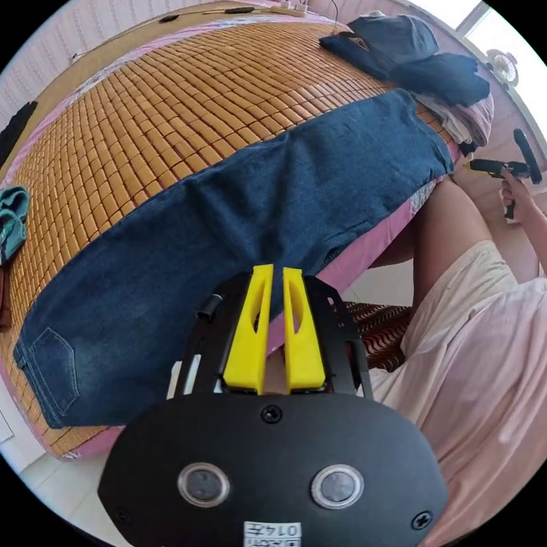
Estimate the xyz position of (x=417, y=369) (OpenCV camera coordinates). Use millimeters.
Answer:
(191, 131, 188)

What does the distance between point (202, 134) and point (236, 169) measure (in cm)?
13.1

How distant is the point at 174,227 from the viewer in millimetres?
206

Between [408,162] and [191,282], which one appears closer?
[191,282]

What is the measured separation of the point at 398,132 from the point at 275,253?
0.41 m

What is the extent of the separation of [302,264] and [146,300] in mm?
199

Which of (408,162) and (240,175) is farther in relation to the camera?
(408,162)

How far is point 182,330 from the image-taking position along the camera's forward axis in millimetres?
206

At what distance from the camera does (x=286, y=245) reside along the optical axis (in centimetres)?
22.8

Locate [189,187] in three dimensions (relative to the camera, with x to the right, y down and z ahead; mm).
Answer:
(-104, -106, 206)

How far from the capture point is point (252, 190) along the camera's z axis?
0.22 meters

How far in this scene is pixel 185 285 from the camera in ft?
0.69

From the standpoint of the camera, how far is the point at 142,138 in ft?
0.79

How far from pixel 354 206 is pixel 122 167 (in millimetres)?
396

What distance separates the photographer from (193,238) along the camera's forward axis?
212 millimetres

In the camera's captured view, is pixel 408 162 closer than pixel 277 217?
No

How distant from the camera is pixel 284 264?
22.7 centimetres

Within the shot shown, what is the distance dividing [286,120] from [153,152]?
0.783ft

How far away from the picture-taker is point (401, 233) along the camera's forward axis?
1.431ft

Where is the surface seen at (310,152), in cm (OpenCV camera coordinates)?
(5.5, -17.9, 24.3)

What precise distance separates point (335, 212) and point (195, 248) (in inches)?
7.54
